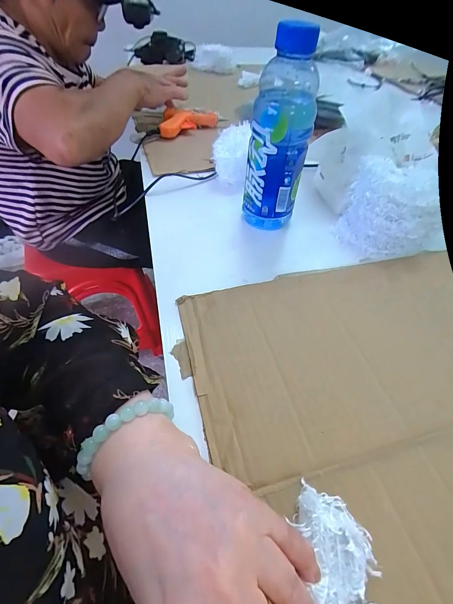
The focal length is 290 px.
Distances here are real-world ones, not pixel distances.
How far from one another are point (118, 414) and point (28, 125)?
0.50m

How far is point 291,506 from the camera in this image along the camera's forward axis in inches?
7.84

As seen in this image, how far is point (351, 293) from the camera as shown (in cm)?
33.6

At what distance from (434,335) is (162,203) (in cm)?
42.1

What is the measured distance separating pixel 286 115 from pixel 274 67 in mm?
48

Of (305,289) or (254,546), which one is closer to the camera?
(254,546)

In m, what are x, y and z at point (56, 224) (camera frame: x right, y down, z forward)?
(-0.403, -0.182, 0.689)

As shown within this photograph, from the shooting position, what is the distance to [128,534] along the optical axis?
146 mm

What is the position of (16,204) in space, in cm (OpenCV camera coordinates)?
(-46.5, -21.5, 64.3)

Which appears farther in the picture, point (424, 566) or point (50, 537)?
point (424, 566)

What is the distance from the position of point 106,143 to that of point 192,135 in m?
0.24

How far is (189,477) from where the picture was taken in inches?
6.41

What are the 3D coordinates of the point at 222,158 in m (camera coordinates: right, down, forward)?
(-0.007, -0.231, 0.468)

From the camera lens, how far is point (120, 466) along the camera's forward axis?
0.17m

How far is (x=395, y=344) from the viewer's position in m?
0.30

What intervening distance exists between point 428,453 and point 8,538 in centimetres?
27.5

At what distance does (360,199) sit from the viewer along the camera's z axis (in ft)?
1.24

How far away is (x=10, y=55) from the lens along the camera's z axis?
0.45 meters

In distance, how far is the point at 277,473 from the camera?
21.3 centimetres

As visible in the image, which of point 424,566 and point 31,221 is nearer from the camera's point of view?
point 424,566

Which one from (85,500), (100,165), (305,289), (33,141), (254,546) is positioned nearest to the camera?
(254,546)

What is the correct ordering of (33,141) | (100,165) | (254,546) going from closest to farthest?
1. (254,546)
2. (33,141)
3. (100,165)

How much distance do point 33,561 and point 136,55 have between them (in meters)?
1.67
